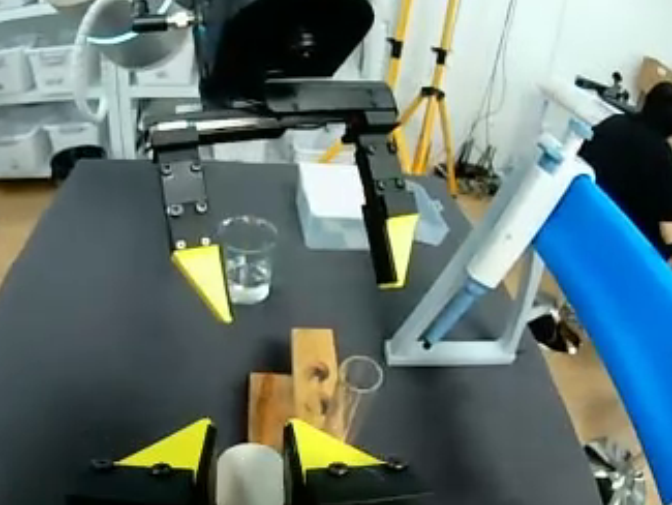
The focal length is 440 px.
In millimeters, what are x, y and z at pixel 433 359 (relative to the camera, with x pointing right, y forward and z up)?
(110, 467, -116)

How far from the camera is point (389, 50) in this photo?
1.685 m

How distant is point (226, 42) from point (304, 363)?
0.250 m

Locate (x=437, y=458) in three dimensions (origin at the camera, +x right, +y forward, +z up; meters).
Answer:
(0.104, 0.379, -0.193)

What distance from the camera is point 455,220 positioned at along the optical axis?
721mm

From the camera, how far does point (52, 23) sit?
5.319 ft

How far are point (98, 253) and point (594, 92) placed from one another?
2.457m

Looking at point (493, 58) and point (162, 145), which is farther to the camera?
point (493, 58)

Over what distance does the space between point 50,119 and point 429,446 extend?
219.2cm

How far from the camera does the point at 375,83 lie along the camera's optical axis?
8.98 inches

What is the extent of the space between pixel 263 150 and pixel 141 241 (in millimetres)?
1563

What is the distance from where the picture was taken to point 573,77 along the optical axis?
97.09 inches

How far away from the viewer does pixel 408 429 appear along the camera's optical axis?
1.314 ft

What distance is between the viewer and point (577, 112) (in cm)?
193.4

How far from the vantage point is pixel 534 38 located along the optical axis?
7.483 feet

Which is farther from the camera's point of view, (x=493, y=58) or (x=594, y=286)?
(x=493, y=58)

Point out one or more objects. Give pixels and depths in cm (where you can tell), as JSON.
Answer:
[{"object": "tube", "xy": [356, 396], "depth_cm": 19.7}, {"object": "whitish stopper", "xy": [249, 487]}]

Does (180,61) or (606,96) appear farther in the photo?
(606,96)
